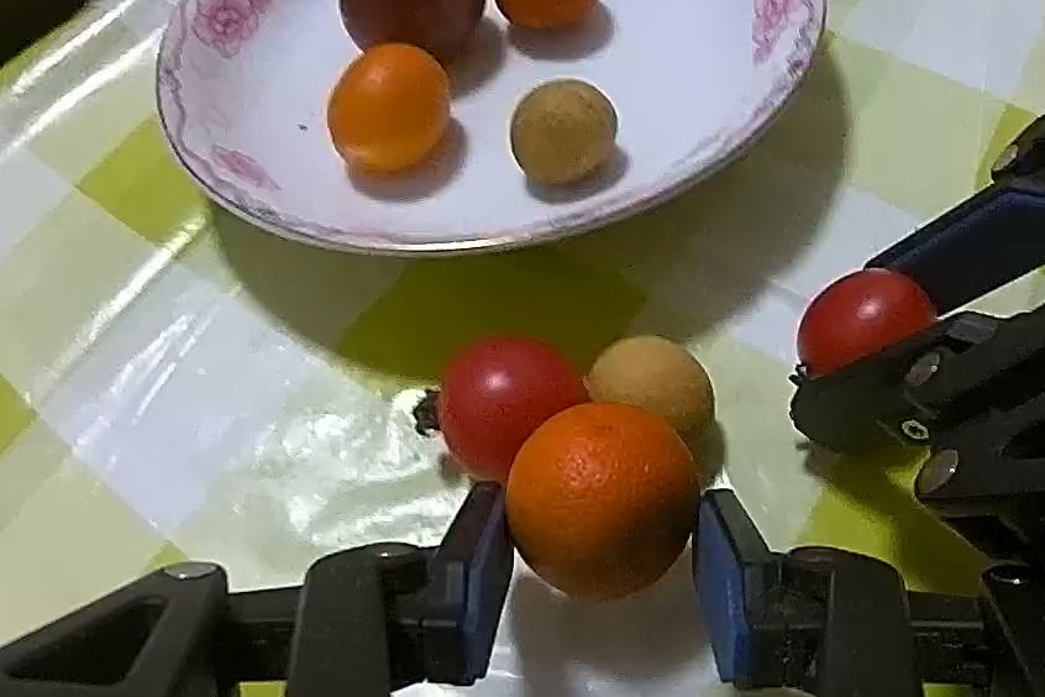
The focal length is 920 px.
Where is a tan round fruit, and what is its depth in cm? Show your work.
Pixel: (654, 381)
Endpoints: (599, 355), (713, 409)
Size in the image = sqrt((713 - 599)^2 + (409 - 355)^2) = 126 px
Actual size ≈ 2.6 cm
Distance = focal length * actual size / size in the image = 920 * 2.6 / 126 = 19.0 cm
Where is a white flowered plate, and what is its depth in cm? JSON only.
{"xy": [667, 15], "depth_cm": 26.2}
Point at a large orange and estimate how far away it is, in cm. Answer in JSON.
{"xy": [600, 497], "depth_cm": 14.1}
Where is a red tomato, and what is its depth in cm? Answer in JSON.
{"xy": [507, 401], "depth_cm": 17.5}
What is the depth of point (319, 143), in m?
0.241
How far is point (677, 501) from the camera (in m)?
0.146
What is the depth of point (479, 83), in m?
0.253
